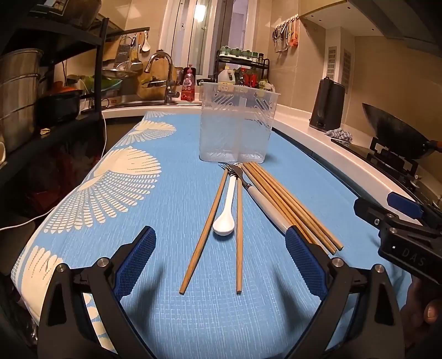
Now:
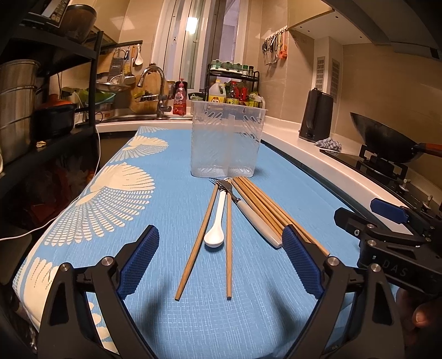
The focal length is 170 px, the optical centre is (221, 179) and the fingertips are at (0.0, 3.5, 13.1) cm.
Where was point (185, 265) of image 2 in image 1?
[191, 254]
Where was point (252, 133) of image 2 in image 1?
[263, 120]
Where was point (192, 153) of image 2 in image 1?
[200, 137]
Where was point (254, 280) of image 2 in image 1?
[266, 272]
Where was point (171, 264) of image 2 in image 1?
[176, 253]
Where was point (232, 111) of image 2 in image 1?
[244, 94]
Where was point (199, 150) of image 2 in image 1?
[208, 134]
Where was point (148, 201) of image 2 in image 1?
[154, 185]
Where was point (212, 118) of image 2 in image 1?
[222, 104]
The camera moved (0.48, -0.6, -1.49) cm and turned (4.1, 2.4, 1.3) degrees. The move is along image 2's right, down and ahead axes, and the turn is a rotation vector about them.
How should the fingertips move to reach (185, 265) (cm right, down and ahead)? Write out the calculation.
In image 1: (191, 254)
Lens distortion: too large to triangulate
Depth by eye ≈ 15.6 cm
Right of the camera ≈ -3.7 cm
Down from the camera ≈ 8.8 cm
Offset = (right, down, depth) − fingertips = (-3.7, 8.8, 15.6) − (0.0, 3.5, 13.1) = (-3.7, 5.3, 2.5) cm
Between the fingers? no
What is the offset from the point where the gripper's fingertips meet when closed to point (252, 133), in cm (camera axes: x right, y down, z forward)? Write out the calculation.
In image 1: (263, 120)
Lens distortion: small
Corrected for the turn = (263, 120) rotated by (-4.1, -2.4, -1.3) degrees = (254, 133)
Shift in x = 254 − 252 = 2 px, too small to triangulate
Depth by eye ≈ 34.2 cm
Right of the camera ≈ 6.5 cm
Down from the camera ≈ -9.7 cm
Offset = (right, down, depth) − fingertips = (6.5, -9.7, 34.2) − (0.0, 3.5, 13.1) = (6.5, -13.2, 21.1) cm
Between the fingers? no
